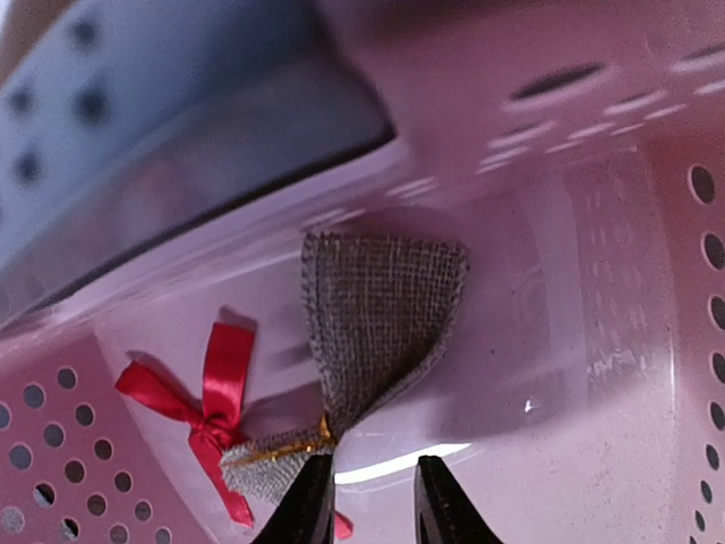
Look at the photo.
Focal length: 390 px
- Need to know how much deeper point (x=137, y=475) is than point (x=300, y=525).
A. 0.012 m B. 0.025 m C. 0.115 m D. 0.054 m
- D
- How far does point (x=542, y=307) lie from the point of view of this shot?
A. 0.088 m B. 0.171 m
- A
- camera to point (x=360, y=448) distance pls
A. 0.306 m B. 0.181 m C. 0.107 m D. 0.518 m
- C
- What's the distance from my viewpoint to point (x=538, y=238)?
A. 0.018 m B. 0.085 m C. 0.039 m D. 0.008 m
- B
